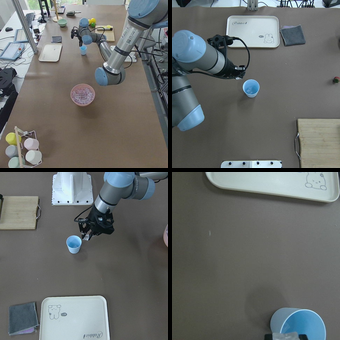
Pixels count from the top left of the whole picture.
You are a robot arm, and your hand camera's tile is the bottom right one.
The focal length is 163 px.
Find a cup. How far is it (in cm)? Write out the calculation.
Pixel: (305, 326)
Edges: (270, 320), (325, 326)
Size in the image = sqrt((325 - 270)**2 + (326 - 320)**2) = 55 px
Real size ~ 9.7 cm
Distance from the camera = focal length * real size / size in the image = 163 * 9.7 / 55 = 28.7 cm
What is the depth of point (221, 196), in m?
0.32
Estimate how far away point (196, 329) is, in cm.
26.8
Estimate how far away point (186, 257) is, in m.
0.28
